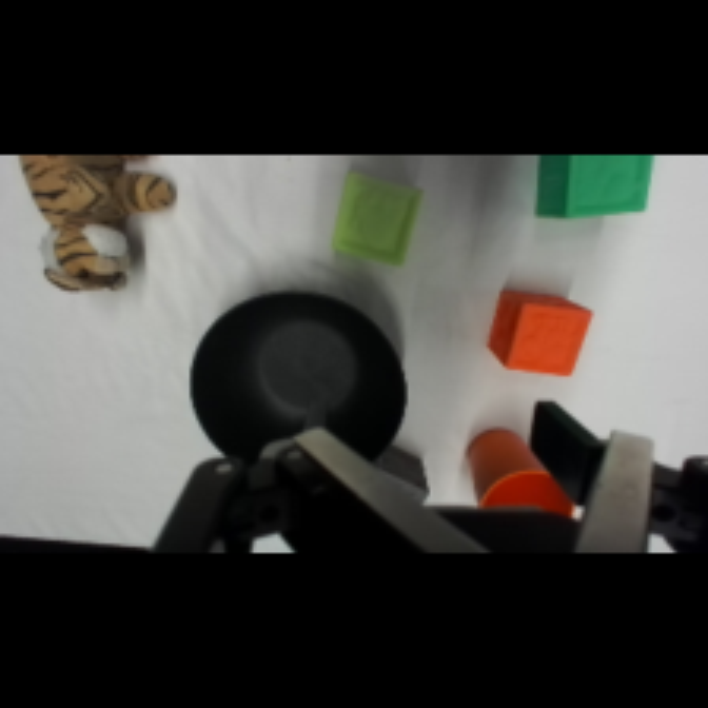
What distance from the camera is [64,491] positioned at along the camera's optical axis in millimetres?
424

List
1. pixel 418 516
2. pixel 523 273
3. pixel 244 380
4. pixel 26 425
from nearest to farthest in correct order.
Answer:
1. pixel 418 516
2. pixel 523 273
3. pixel 244 380
4. pixel 26 425

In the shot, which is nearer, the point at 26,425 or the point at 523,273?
the point at 523,273

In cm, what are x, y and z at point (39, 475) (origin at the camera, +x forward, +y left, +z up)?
(41.7, 34.5, -12.8)

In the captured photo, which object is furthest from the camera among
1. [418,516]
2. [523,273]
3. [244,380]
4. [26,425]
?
[26,425]

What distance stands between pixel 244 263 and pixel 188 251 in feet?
0.165

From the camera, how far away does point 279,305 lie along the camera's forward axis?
320mm

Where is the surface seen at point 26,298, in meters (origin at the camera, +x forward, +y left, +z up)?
(0.351, 0.302, 0.055)

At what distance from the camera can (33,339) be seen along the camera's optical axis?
1.194 ft

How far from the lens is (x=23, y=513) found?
435 mm

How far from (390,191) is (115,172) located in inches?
8.51

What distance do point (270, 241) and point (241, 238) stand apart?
2.5 centimetres

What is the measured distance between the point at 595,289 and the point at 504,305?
0.288 ft

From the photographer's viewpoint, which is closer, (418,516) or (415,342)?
(418,516)

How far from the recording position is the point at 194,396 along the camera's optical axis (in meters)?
0.315

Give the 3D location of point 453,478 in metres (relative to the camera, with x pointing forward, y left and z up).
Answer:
(0.408, -0.105, -0.128)

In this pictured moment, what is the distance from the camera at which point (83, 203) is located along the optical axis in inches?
10.56

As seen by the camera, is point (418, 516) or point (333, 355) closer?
point (418, 516)

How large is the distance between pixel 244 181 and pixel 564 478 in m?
0.309

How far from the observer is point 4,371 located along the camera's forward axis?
37.5 centimetres

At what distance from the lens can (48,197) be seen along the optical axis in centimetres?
26.6

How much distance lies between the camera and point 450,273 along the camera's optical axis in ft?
1.102

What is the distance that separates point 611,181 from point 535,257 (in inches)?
3.11
